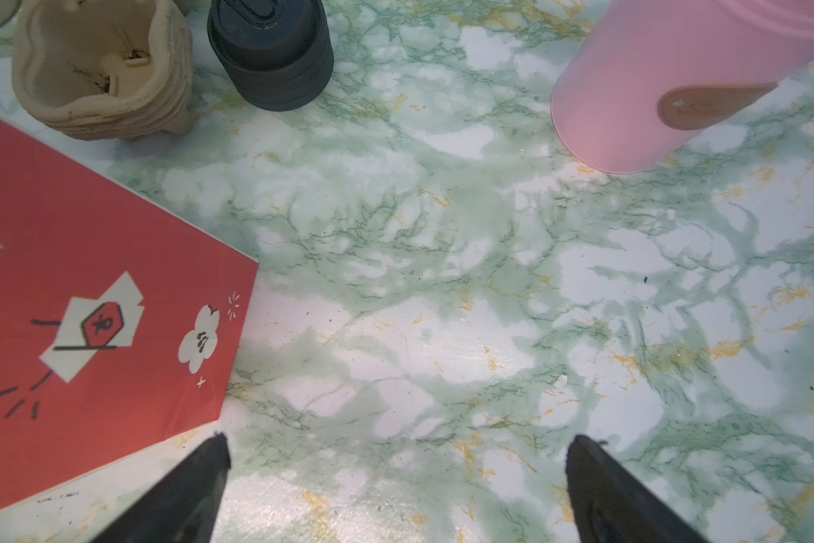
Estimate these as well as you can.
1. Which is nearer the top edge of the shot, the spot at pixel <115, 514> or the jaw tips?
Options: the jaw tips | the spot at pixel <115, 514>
the jaw tips
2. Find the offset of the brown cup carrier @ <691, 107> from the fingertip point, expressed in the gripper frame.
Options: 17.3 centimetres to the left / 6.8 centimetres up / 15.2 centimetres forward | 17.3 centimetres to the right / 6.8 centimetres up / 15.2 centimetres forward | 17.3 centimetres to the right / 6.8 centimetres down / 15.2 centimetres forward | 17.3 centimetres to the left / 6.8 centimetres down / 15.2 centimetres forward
17.3 centimetres to the right / 6.8 centimetres up / 15.2 centimetres forward
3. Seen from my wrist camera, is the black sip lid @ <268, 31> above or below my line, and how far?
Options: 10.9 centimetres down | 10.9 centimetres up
10.9 centimetres up
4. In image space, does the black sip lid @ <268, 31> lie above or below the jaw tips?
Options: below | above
above
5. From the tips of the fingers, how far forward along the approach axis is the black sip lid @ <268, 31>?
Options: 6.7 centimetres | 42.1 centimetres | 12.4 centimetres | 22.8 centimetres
22.8 centimetres
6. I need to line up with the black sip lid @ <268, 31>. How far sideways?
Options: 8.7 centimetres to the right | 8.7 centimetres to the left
8.7 centimetres to the left
